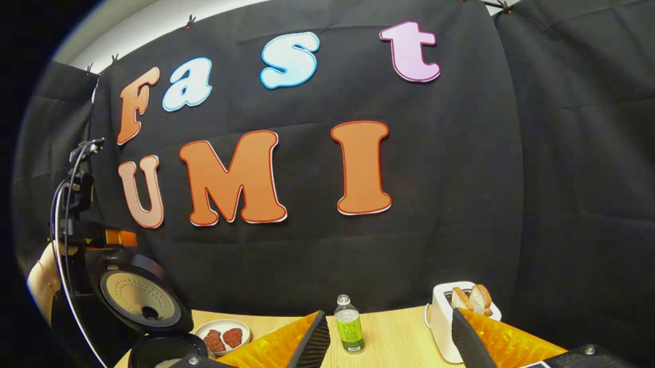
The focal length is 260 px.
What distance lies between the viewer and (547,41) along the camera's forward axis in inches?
18.64

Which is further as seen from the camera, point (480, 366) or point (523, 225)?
point (523, 225)

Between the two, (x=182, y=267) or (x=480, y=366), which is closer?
(x=480, y=366)

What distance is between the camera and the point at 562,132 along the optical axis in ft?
1.664

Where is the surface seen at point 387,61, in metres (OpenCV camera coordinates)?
(0.171, -0.456, 0.726)

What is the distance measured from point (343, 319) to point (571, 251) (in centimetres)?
71.3

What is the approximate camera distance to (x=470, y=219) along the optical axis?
2.422 feet

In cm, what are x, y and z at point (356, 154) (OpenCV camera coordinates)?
(8.5, -9.9, 75.8)

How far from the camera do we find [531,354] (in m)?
0.055

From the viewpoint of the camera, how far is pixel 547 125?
1.859 ft

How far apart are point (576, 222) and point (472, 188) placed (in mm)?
377

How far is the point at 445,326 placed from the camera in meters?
0.429

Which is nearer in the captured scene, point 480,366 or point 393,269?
point 480,366

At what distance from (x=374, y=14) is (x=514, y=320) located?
144.3 cm

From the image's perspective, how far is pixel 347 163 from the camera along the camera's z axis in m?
0.763

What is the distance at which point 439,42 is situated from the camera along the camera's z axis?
0.702 metres

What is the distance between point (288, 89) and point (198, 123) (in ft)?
1.125

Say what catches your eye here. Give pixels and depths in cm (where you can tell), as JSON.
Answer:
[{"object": "black rice cooker", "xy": [154, 354]}, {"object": "white toaster", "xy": [447, 319]}, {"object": "white plate", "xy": [223, 328], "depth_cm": 69.4}, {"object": "green-labelled bottle", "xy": [349, 326], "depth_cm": 52.9}]
